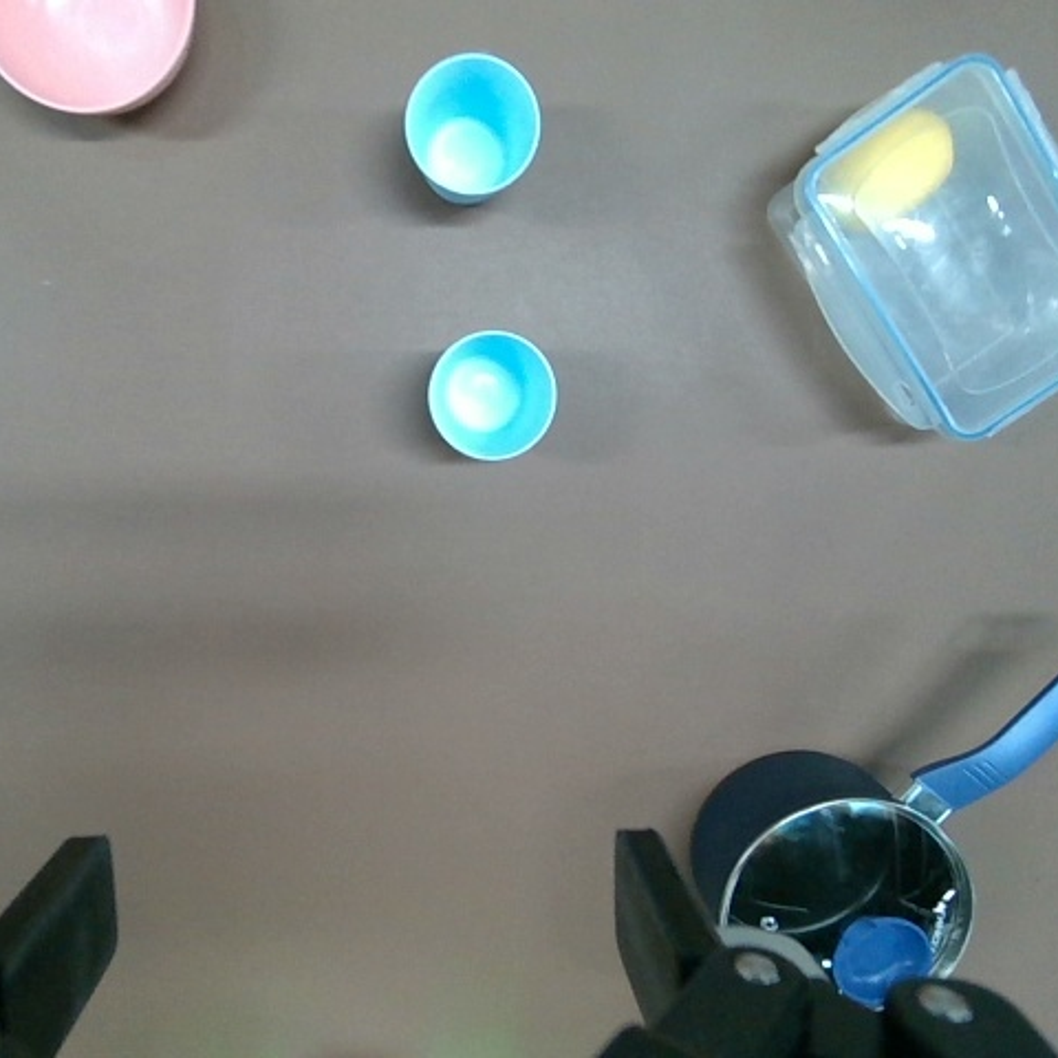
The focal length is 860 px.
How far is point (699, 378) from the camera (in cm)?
59.1
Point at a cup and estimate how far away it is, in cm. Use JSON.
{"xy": [474, 111], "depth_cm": 54.7}
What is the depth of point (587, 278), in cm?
57.9
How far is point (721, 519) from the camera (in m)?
0.609
